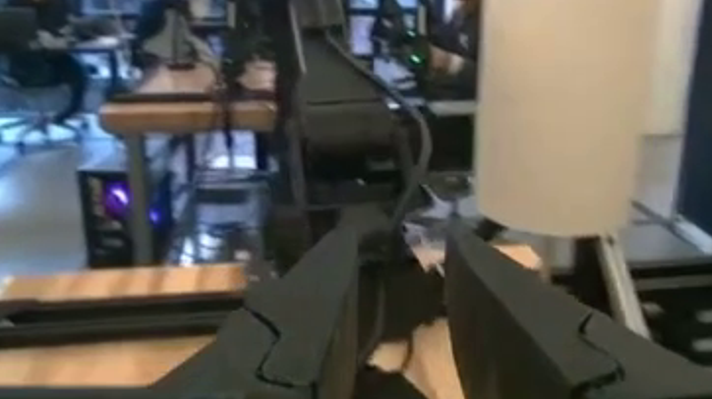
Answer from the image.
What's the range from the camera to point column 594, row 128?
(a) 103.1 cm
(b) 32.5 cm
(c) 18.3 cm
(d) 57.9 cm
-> (d) 57.9 cm
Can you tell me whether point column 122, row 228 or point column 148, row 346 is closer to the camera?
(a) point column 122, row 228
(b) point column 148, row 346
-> (b) point column 148, row 346
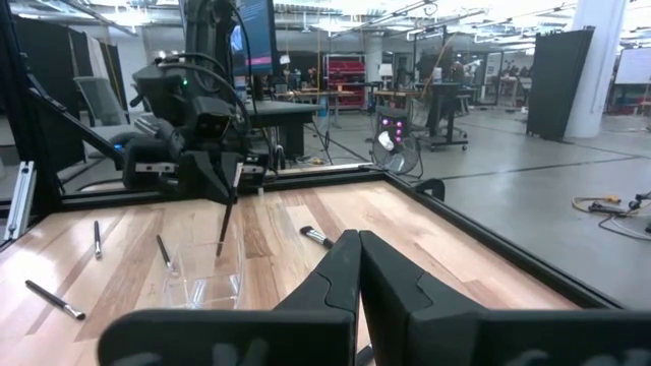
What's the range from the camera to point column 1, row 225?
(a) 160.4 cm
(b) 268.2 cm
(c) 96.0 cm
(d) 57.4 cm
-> (d) 57.4 cm
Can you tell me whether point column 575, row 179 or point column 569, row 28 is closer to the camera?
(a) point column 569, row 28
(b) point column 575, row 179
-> (b) point column 575, row 179
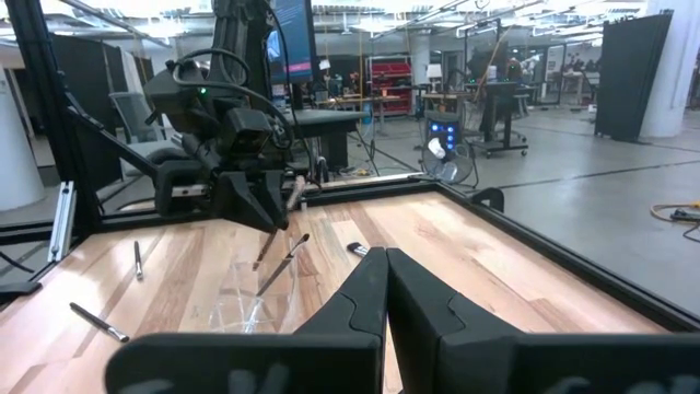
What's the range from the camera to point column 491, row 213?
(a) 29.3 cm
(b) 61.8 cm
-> (b) 61.8 cm
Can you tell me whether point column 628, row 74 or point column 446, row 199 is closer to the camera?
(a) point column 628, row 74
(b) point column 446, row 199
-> (b) point column 446, row 199
